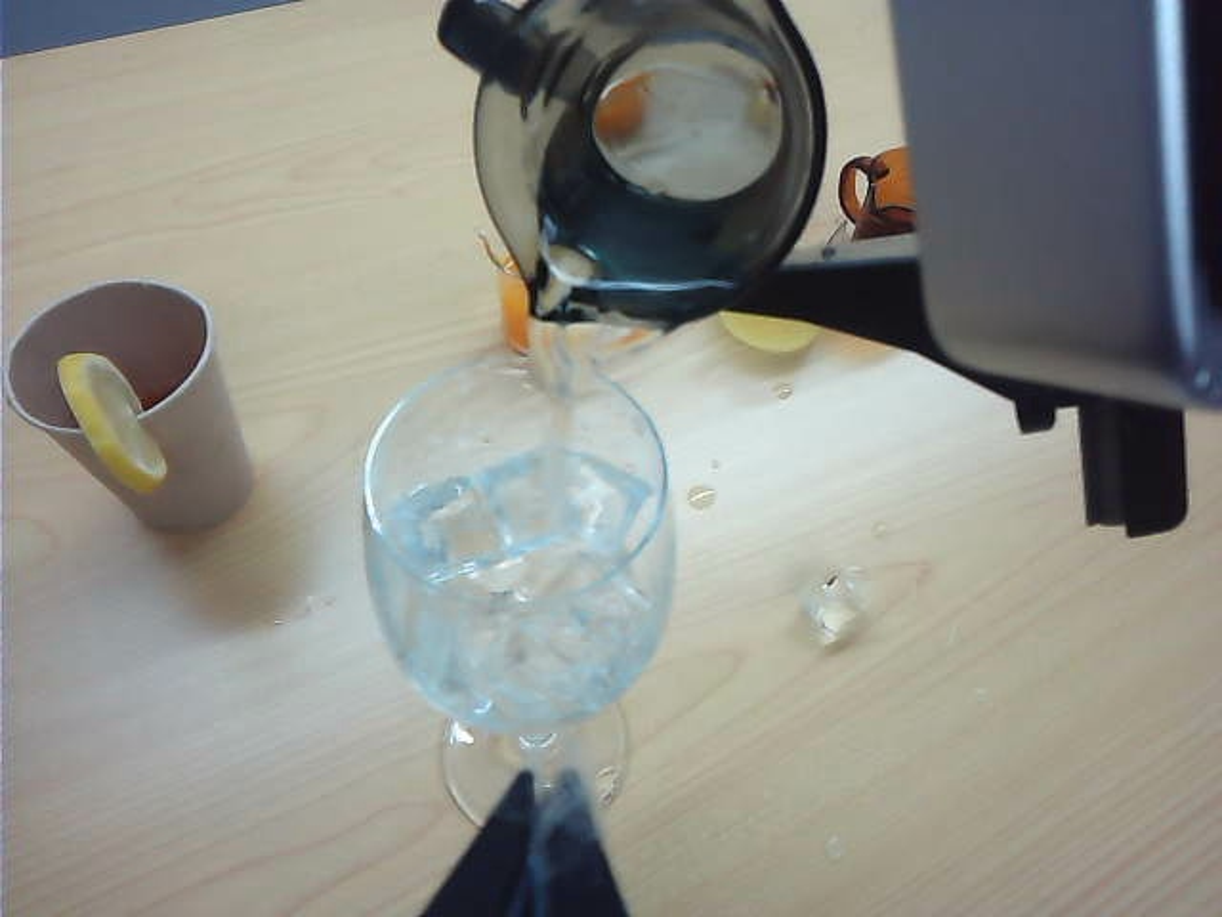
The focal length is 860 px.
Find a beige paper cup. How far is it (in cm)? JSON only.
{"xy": [146, 325], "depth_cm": 36.2}
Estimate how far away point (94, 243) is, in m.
0.492
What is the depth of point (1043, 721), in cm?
36.9
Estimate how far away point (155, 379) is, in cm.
38.0
